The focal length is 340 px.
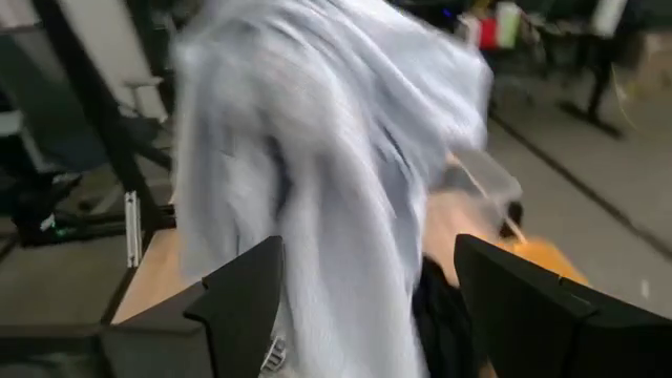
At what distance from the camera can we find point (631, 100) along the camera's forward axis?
3.214 metres

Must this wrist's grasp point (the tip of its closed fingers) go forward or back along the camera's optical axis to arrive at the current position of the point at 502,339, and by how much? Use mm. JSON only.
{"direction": "back", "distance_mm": 29}

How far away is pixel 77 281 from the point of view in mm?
1858

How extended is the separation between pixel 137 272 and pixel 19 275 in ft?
6.392

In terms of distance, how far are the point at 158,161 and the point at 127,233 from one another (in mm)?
167

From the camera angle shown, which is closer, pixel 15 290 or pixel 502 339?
pixel 502 339

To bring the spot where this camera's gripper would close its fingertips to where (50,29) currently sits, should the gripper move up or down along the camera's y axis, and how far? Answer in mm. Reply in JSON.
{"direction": "up", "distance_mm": 270}

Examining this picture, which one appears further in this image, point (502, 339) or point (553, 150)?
point (553, 150)

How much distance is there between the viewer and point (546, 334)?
0.066m

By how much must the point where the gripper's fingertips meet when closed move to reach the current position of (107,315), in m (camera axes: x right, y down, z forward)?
(-0.425, 0.205, 0.487)

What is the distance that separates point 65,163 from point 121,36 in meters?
1.098

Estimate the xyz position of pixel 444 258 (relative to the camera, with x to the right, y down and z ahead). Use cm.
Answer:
(19.7, 13.2, 64.5)

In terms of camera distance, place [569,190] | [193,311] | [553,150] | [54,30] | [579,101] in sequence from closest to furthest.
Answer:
[193,311] → [54,30] → [569,190] → [553,150] → [579,101]

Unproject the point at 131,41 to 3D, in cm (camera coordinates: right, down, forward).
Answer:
(-157.4, -111.2, 252.9)

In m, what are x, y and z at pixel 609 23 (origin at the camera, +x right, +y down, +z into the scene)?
(1.730, -1.069, 2.168)

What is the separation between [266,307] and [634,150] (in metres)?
3.287

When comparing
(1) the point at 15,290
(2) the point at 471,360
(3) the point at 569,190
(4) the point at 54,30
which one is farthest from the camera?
(3) the point at 569,190

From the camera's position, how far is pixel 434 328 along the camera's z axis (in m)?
0.466

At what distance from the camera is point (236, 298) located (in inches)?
2.72

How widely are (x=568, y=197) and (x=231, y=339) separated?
250.7 centimetres

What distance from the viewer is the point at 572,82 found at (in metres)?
3.690

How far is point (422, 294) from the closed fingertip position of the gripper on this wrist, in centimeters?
46.0

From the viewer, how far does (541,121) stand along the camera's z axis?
9.995 feet

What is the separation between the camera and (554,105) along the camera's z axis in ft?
10.763

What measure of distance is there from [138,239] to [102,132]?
0.229 meters

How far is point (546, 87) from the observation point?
12.026 ft

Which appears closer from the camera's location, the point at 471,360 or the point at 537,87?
the point at 471,360
